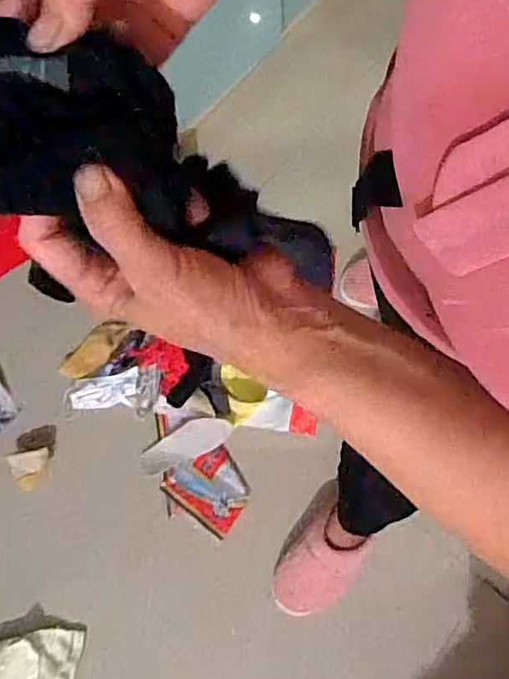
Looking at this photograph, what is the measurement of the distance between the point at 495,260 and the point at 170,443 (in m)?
1.08

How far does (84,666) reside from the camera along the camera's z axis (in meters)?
1.24

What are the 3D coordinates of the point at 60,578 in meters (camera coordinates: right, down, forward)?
(-0.336, 0.394, 1.259)

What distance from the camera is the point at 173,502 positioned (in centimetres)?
123.8

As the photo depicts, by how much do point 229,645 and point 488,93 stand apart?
1264 millimetres

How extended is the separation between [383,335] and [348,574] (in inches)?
36.74

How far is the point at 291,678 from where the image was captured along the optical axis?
51.44 inches

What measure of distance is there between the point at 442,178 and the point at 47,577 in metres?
1.21

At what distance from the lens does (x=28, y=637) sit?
4.047ft

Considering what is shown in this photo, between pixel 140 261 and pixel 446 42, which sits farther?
pixel 140 261

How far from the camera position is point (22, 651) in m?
1.23

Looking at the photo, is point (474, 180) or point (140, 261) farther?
point (140, 261)

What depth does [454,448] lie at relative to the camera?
11.97 inches

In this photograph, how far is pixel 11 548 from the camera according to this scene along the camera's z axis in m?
1.26

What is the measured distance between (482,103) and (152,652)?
49.48 inches

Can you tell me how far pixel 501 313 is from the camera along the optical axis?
8.76 inches

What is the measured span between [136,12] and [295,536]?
1.05 m

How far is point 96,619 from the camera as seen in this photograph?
1256 mm

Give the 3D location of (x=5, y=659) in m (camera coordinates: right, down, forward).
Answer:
(-0.406, 0.501, 1.223)

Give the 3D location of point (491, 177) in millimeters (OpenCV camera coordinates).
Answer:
(89, -62, 206)
